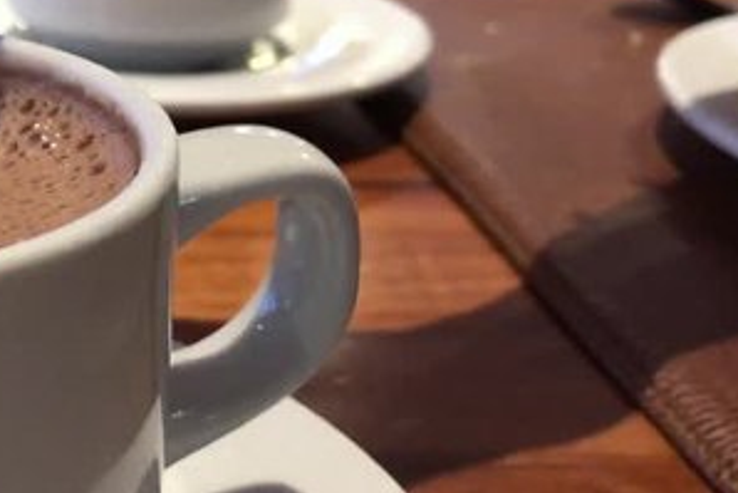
Q1. How wide does the hand have to open to take the cup handle near <286, 291> (cm)?
A1. 2.1 cm

Q2. From where this photo was taken, how far away is the cup handle near <286, 291> (cm)?
A2. 29.4 cm

